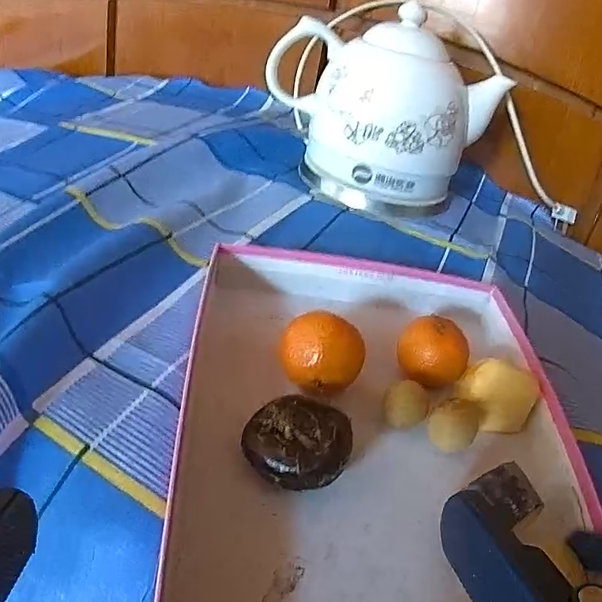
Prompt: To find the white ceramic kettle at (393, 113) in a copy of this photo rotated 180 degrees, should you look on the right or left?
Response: left

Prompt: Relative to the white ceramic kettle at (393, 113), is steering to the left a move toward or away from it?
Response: away from

